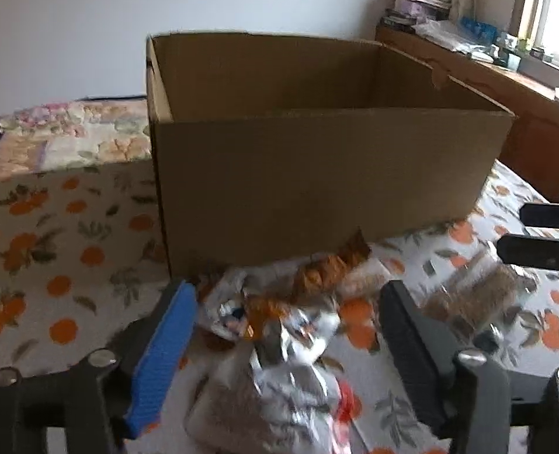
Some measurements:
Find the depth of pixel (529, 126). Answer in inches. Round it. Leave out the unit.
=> 47
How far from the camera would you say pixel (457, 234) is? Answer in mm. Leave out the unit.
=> 322
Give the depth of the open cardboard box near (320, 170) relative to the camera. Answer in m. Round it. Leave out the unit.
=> 0.22
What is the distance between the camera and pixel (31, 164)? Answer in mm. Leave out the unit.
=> 715
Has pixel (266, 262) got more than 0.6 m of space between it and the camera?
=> Nope.
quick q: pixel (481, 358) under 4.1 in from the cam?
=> Yep.
